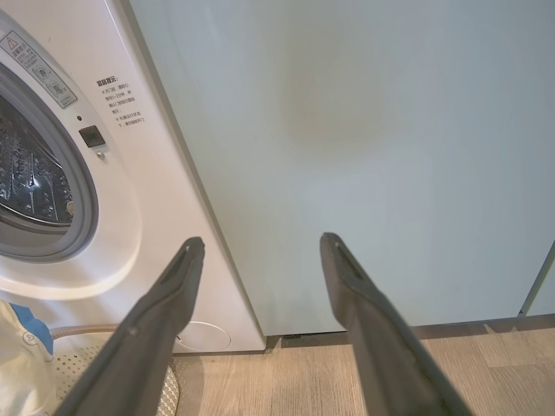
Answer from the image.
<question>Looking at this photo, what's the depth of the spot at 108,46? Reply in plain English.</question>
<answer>234 mm from the camera.</answer>
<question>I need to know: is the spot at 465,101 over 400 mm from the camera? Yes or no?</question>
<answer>no</answer>
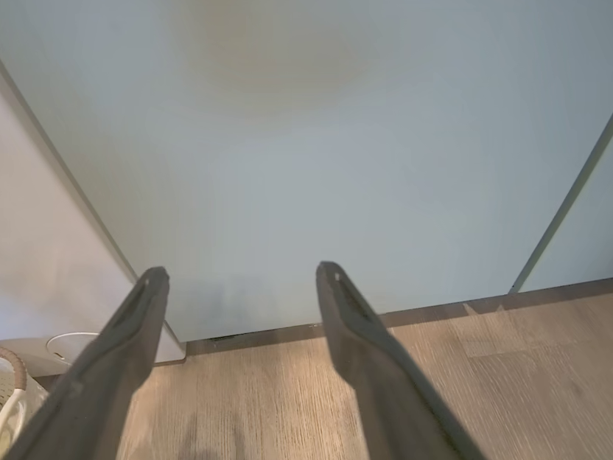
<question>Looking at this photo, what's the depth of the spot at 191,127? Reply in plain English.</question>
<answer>234 mm from the camera.</answer>
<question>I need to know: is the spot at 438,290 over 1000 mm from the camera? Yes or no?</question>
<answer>no</answer>
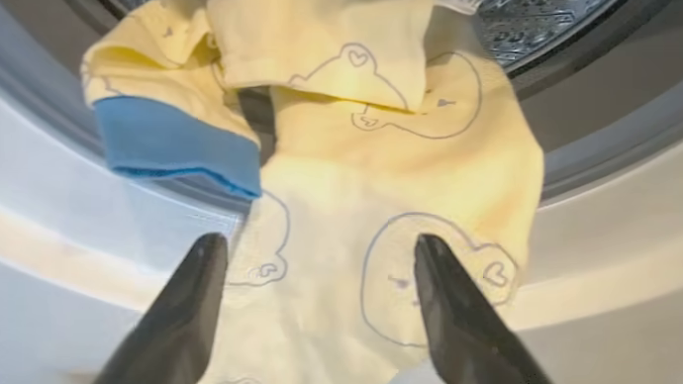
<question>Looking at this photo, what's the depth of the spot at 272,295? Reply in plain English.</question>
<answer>257 mm from the camera.</answer>
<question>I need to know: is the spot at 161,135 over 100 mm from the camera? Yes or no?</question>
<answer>yes</answer>
